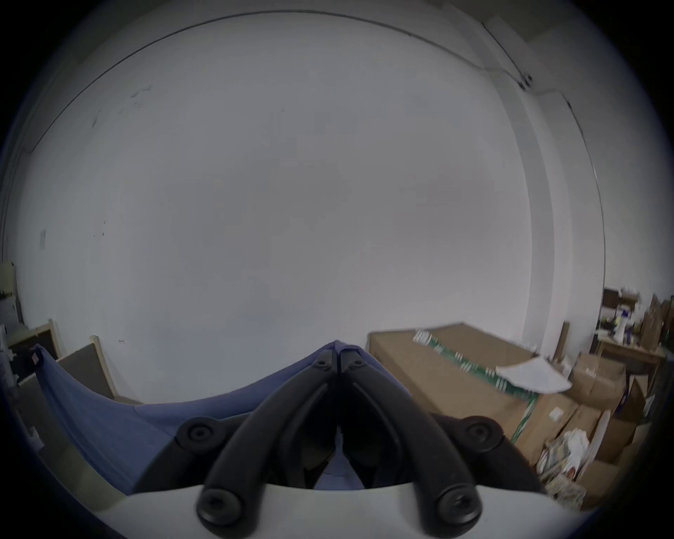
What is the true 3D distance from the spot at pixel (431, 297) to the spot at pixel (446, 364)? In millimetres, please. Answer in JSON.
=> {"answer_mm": 399}
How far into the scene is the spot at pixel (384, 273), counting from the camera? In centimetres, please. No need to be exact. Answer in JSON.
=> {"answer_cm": 82}
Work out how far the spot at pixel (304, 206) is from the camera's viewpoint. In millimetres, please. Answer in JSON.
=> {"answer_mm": 734}
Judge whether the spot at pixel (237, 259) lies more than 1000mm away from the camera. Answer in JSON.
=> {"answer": false}
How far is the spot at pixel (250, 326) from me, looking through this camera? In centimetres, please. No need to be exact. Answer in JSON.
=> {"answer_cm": 72}
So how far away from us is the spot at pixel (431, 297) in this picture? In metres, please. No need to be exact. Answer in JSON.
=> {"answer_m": 0.89}
